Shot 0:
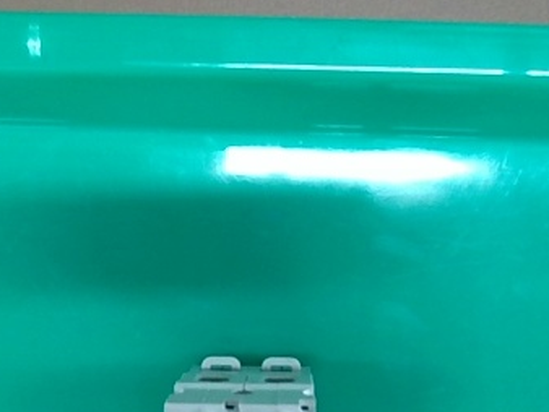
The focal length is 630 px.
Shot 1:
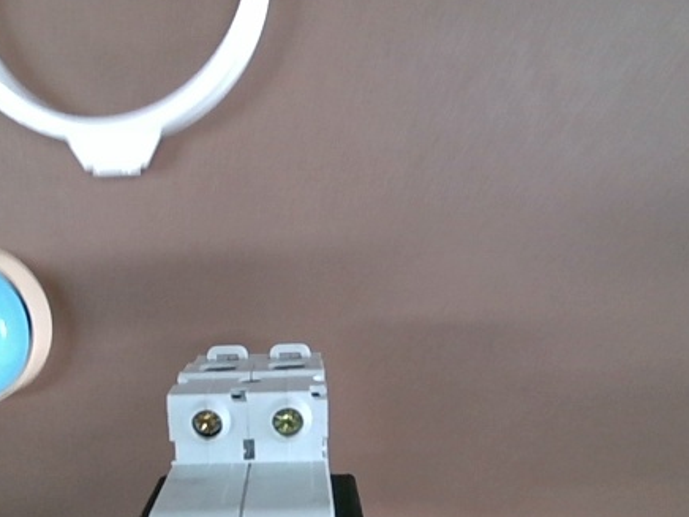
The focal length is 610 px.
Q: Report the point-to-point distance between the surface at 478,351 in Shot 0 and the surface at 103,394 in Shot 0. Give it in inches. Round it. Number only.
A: 4
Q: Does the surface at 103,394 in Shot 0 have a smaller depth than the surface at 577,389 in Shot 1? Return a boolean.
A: true
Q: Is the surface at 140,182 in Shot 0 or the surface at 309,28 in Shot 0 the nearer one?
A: surface at 309,28 in Shot 0
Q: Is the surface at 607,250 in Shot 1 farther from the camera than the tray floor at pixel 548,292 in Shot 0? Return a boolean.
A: true
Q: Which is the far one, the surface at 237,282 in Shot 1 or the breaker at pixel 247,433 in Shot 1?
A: surface at 237,282 in Shot 1
